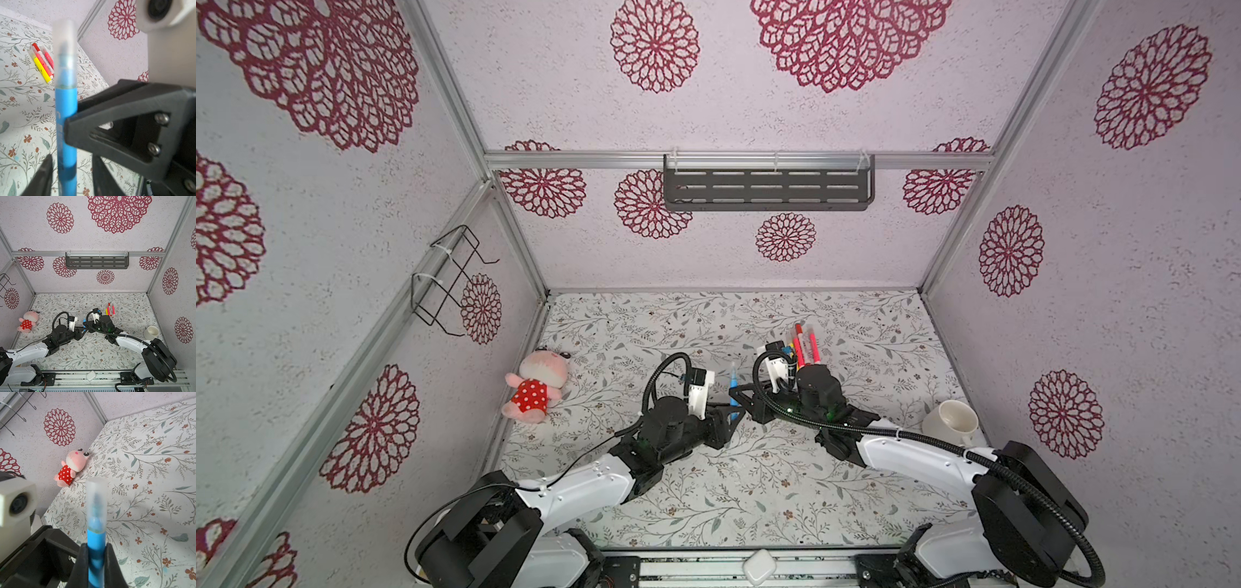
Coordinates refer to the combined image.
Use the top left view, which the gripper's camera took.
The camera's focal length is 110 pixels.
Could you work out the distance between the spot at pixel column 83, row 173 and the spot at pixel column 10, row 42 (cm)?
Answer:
Approximately 41.6 centimetres.
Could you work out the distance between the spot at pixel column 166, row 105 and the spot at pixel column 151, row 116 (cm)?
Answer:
Approximately 1.2 centimetres.
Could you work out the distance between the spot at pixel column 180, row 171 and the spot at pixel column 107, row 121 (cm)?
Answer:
Approximately 5.6 centimetres.
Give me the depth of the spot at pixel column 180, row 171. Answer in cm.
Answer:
Somewhere near 8.5 centimetres.
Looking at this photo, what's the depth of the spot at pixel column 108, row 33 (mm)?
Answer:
About 693 millimetres from the camera.
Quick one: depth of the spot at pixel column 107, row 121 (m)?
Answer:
0.074 metres.
